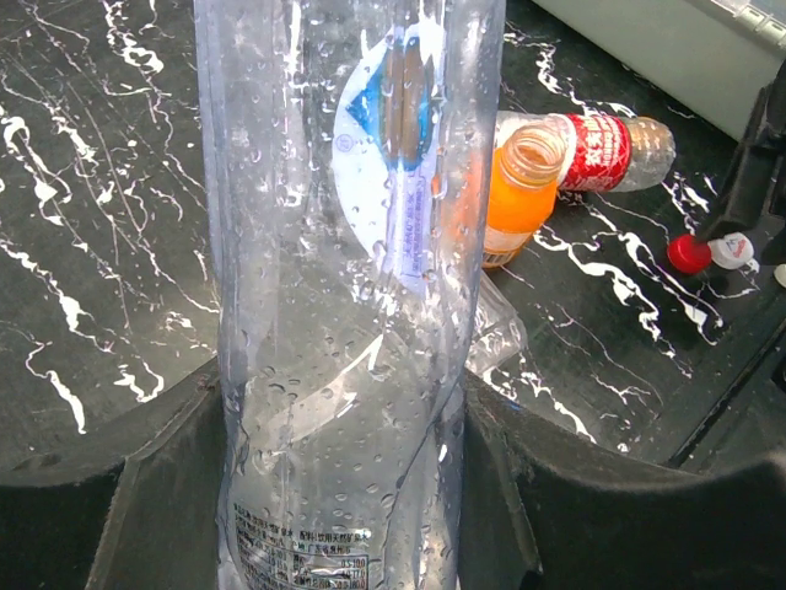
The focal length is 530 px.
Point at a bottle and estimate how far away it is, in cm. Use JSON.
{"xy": [350, 92], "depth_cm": 8.8}
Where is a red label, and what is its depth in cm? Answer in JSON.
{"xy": [599, 165], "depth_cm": 41.7}
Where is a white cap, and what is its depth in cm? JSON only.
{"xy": [741, 248], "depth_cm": 44.2}
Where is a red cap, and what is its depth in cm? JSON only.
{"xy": [687, 252], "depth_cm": 43.7}
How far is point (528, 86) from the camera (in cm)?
51.3
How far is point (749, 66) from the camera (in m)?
0.45
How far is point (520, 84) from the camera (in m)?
0.51
